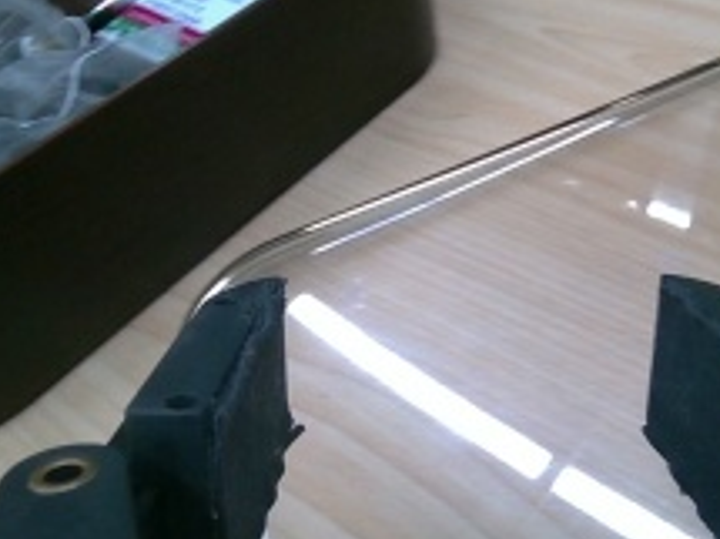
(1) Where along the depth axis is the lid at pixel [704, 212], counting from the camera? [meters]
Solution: around 0.209m
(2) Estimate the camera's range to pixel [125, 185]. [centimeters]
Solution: around 19.8cm
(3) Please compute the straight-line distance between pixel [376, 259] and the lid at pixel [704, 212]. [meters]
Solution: around 0.099m
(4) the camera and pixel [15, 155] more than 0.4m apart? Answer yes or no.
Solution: no
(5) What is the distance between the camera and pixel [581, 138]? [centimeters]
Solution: around 24.0cm
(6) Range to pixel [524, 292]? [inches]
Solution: around 7.9in
